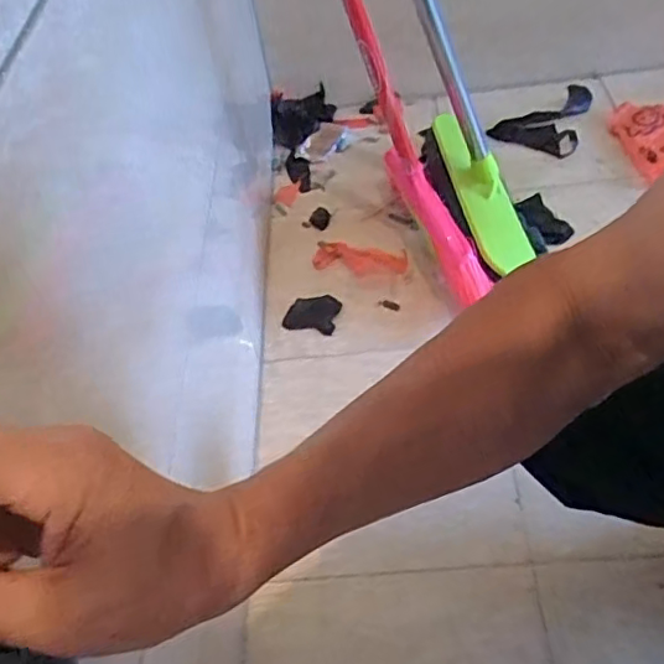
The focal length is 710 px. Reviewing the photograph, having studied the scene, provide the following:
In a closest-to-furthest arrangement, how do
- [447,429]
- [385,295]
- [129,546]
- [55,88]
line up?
[129,546] < [447,429] < [55,88] < [385,295]

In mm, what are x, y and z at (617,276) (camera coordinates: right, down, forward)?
(128, -25, 319)

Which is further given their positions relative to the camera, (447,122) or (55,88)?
(447,122)

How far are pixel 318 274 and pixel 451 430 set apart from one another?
72.4 centimetres

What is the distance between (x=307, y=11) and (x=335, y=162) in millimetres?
251

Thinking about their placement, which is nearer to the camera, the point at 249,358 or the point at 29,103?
the point at 29,103

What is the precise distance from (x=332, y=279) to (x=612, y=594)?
541mm

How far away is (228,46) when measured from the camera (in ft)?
3.61

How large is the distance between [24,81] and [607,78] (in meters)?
1.03

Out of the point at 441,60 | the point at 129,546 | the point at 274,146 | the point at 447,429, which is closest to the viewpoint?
the point at 129,546

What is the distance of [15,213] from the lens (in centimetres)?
34.5

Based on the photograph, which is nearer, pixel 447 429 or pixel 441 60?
pixel 447 429

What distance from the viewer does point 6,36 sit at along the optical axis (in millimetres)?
357

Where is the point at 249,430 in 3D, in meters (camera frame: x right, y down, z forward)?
(-0.104, 0.124, 0.897)

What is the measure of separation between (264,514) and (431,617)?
1.597ft

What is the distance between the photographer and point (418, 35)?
3.953ft

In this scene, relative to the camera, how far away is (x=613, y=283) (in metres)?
0.32

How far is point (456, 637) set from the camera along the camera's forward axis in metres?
0.69

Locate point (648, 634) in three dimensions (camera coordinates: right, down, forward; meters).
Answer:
(0.295, 0.282, 0.662)

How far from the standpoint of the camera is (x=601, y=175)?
1035 millimetres

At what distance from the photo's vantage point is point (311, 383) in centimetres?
92.2

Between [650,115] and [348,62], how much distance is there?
50.4 centimetres

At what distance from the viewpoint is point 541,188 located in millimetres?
1047
